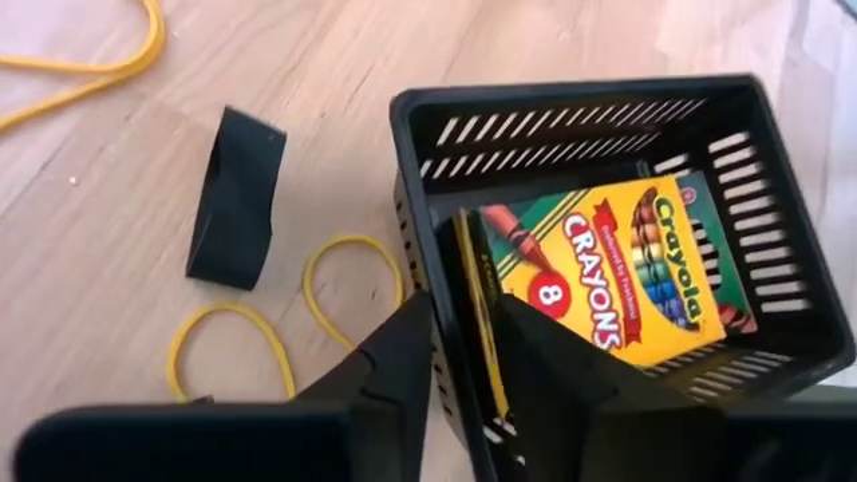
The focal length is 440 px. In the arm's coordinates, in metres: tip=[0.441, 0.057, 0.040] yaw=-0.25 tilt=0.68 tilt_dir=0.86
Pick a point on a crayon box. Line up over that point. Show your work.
Crayon box: at (596, 259)
Going straight down, the gripper lands at: (406, 323)
Offset right in the picture ≈ 0.065 m
Offset up in the picture ≈ 0.024 m
Picture right, in the arm's axes = (cos(yaw), sin(yaw)) = (cos(-0.25), sin(-0.25)) = (0.969, -0.247)
Picture up, in the arm's axes = (-sin(yaw), cos(yaw)) = (0.247, 0.969)
Move = offset right × picture right + offset up × picture up = 0.065 × (0.969, -0.247) + 0.024 × (0.247, 0.969) = (0.069, 0.007) m
Target = tip + move = (0.441, 0.057) + (0.069, 0.007) = (0.510, 0.064) m
Distance to move = √(0.069² + 0.007²) = 0.069 m
Lined up to begin with (within 0.02 m)? 0.069 ≥ 0.02, so no
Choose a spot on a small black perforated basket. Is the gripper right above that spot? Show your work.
Small black perforated basket: at (498, 145)
Going straight down, the gripper lands at: (406, 323)
Offset right in the picture ≈ 0.020 m
Offset up in the picture ≈ 0.058 m
Picture right, in the arm's axes = (cos(yaw), sin(yaw)) = (cos(-0.25), sin(-0.25)) = (0.969, -0.247)
Picture up, in the arm's axes = (-sin(yaw), cos(yaw)) = (0.247, 0.969)
Move = offset right × picture right + offset up × picture up = 0.020 × (0.969, -0.247) + 0.058 × (0.247, 0.969) = (0.034, 0.051) m
Target = tip + move = (0.441, 0.057) + (0.034, 0.051) = (0.475, 0.108) m
Distance to move = √(0.034² + 0.051²) = 0.061 m
Lined up (within 0.02 m)? 0.061 ≥ 0.02, so no
